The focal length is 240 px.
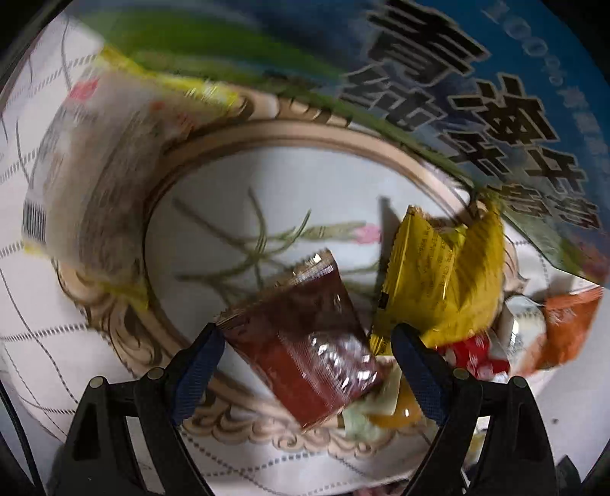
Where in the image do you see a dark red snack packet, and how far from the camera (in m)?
(305, 336), 0.107 m

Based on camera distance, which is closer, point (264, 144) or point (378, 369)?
point (264, 144)

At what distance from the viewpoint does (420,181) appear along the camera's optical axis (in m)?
0.113

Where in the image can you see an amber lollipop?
(400, 411)

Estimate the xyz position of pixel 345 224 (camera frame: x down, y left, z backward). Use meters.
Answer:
(-0.016, -0.018, -0.109)

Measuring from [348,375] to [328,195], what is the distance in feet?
0.300

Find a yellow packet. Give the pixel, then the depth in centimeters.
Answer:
(438, 275), 10.0 centimeters

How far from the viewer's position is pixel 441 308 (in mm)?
98

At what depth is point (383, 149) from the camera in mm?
106

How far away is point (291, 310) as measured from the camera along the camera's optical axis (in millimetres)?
105

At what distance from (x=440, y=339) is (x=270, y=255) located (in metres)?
0.096

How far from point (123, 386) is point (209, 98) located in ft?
0.421

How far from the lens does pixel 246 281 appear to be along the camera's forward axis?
0.343ft

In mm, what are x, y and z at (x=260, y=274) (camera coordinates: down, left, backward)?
(7, 21, -105)

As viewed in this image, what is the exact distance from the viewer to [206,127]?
89 millimetres

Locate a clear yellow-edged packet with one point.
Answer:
(95, 171)

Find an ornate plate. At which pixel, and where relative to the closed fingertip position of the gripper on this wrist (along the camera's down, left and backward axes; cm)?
(178, 190), offset (-6.5, 5.7, 3.9)

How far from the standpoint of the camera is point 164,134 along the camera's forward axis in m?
0.084

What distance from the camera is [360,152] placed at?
104mm

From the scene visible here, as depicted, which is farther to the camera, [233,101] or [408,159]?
[408,159]

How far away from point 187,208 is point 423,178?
12.0 centimetres
